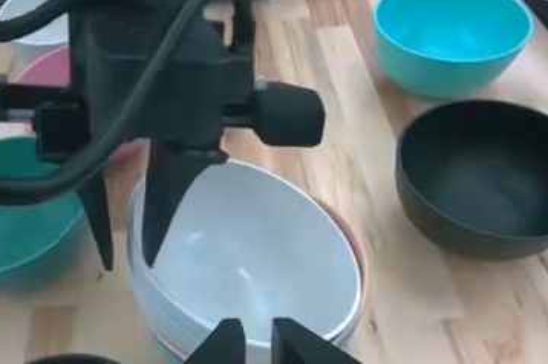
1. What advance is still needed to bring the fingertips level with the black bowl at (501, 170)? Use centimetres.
Around 33.5 centimetres.
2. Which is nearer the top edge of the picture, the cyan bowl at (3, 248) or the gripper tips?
The cyan bowl at (3, 248).
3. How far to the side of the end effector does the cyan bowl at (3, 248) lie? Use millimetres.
196 millimetres to the left.
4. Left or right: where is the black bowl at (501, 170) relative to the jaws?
Right.
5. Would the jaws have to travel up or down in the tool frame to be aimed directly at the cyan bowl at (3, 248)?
Down.
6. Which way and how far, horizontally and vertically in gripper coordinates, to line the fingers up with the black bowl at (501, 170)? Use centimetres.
24.6 centimetres to the right, 3.1 centimetres down.
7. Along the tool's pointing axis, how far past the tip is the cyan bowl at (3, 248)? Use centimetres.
Around 32.4 centimetres.
